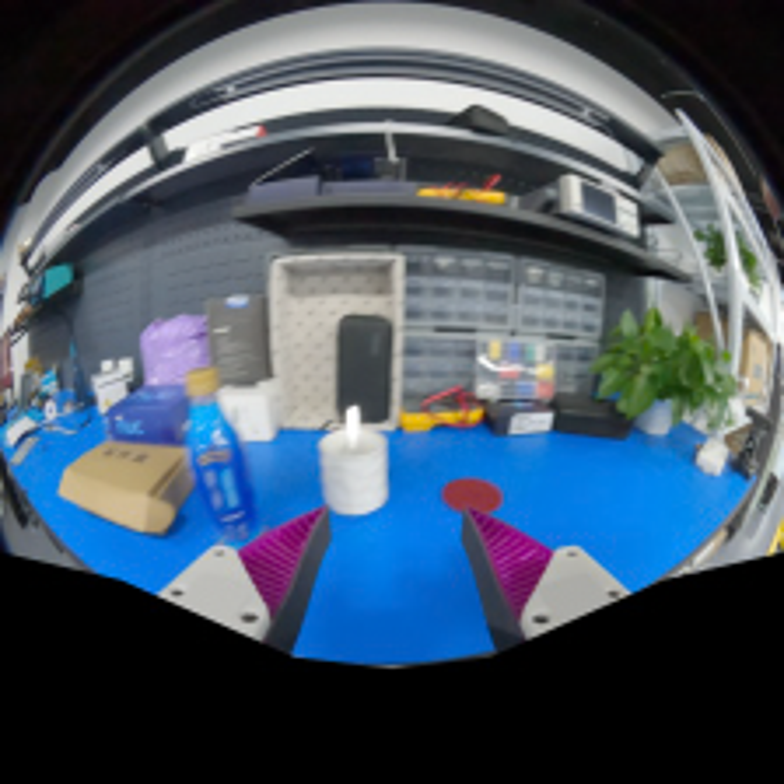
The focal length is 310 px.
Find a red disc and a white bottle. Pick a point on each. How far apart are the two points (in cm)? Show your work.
Red disc: pixel (474, 498), depth ~ 41.0 cm
White bottle: pixel (351, 467), depth ~ 35.6 cm
Offset in the image plane ~ 17.7 cm
Depth offset = 41.0 - 35.6 = 5.4 cm
Straight-line distance = sqrt(offset in the image plane**2 + depth offset**2) = sqrt(17.7**2 + 5.4**2) = 18.5 cm
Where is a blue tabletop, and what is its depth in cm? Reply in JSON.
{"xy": [631, 526], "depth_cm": 29.5}
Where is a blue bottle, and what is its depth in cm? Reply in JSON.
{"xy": [218, 463], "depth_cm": 25.3}
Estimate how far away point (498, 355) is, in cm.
64.4
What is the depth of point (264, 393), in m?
0.564
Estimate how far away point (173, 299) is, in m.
0.765
